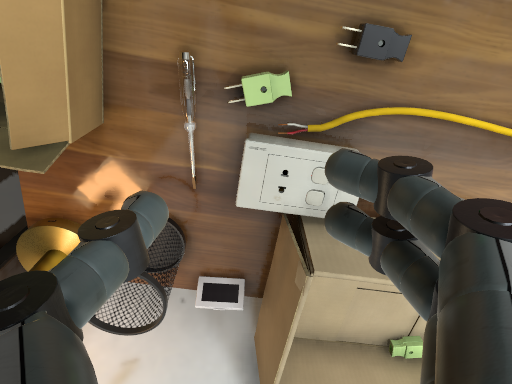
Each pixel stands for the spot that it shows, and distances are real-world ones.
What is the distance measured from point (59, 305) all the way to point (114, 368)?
374 millimetres

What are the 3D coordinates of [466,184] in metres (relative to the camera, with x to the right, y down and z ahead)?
(0.227, -0.008, 0.345)

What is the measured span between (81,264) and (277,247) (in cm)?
28.2

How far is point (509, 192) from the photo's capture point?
0.35 m

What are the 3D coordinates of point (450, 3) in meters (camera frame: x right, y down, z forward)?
(0.163, -0.158, 0.268)

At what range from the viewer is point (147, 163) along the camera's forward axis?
0.33 metres

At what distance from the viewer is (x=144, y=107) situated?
0.30m

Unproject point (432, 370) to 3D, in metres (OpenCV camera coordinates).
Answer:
(0.038, 0.038, 0.068)

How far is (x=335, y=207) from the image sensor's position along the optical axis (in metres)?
0.13

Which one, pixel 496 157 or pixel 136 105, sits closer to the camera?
pixel 136 105

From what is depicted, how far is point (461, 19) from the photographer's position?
0.898 feet

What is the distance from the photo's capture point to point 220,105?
305mm

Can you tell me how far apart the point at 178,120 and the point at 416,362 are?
0.45 m

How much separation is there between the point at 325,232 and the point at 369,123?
0.378 ft

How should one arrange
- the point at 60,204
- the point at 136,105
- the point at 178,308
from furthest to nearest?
1. the point at 178,308
2. the point at 60,204
3. the point at 136,105

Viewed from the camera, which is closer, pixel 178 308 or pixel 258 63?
pixel 258 63

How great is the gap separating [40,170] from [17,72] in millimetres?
65

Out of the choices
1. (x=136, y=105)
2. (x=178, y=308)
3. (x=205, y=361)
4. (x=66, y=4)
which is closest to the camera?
(x=66, y=4)

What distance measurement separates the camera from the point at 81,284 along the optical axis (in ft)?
0.28

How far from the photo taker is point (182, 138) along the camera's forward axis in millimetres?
319

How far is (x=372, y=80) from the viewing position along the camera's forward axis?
296 millimetres

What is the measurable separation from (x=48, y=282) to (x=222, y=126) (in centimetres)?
25.1

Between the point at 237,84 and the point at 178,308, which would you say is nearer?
the point at 237,84
